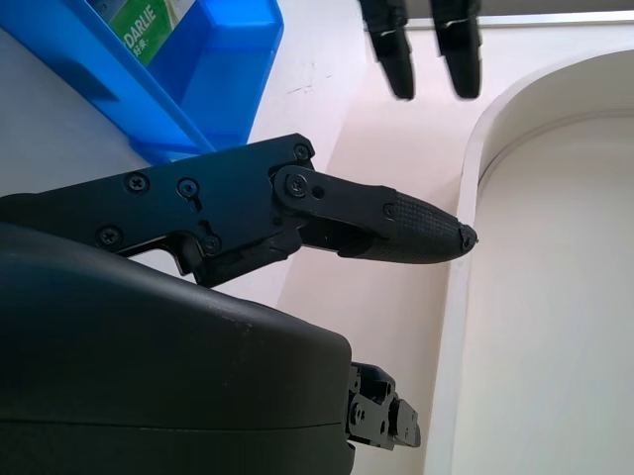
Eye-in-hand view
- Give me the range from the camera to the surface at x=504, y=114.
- Looks like 935mm.
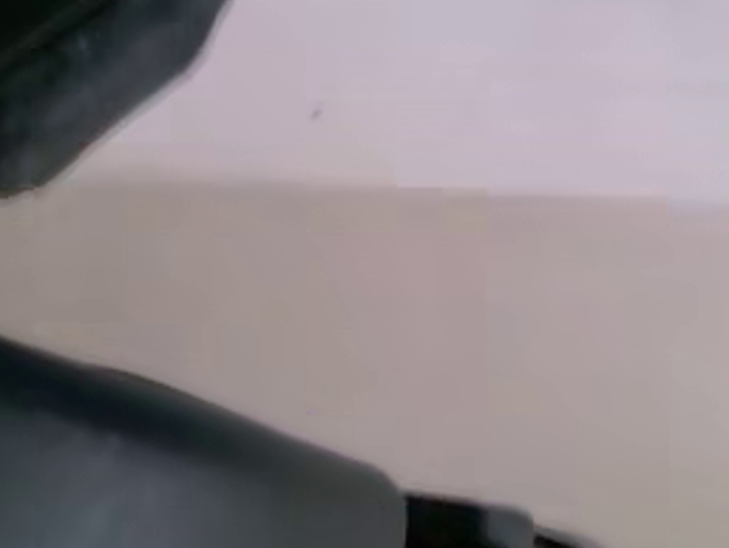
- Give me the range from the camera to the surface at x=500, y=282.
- Looks like 690mm.
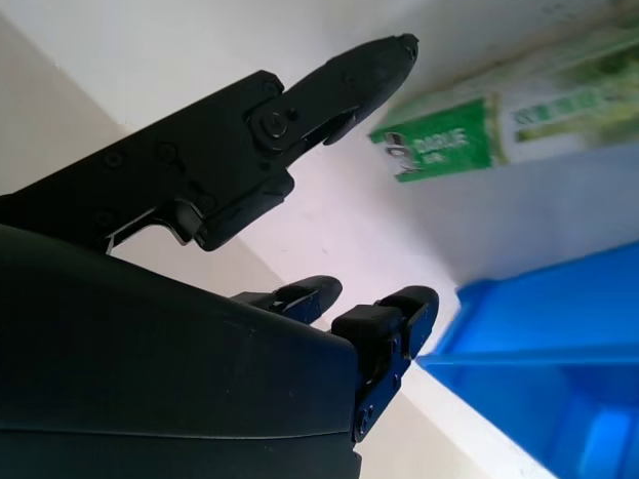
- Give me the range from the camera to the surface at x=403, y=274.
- Looks like 363mm.
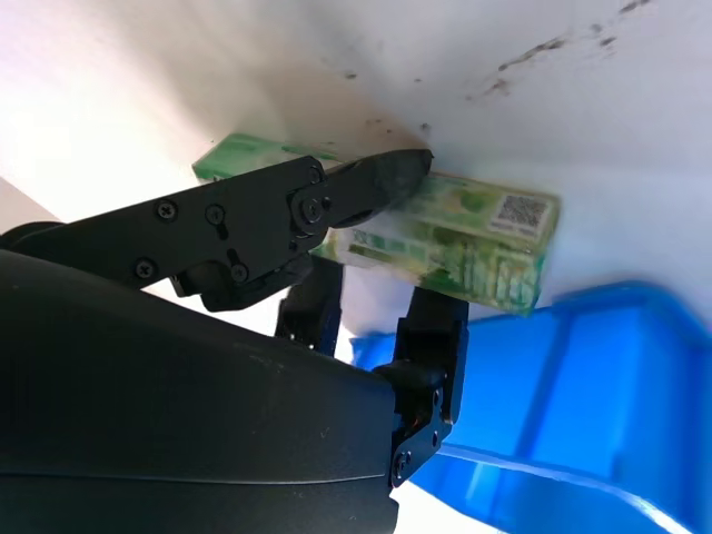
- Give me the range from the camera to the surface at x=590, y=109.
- Looks like 117mm.
